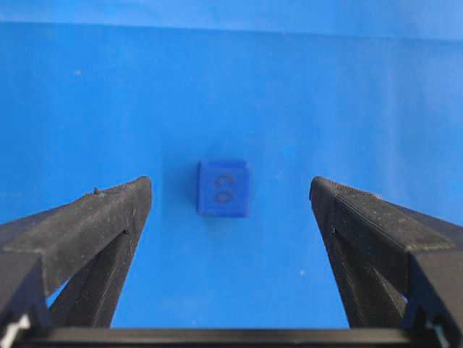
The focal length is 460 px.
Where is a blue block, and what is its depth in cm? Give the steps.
Position in the image: (223, 187)
Edge pixels: (223, 159), (223, 217)
Size in the image = 217 - 159 = 58 px
True size: about 4.0 cm
Depth = focal length * true size / size in the image = 460 * 4.0 / 58 = 31.7 cm
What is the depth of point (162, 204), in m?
0.361
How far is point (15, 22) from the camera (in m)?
0.357
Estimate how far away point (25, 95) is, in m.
0.358
